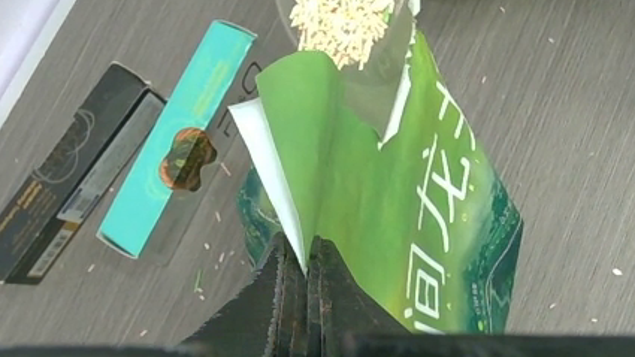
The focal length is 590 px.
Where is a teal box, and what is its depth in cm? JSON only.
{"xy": [159, 190], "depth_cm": 42.5}
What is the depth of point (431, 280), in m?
0.233
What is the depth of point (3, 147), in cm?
52.7
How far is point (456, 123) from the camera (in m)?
0.259
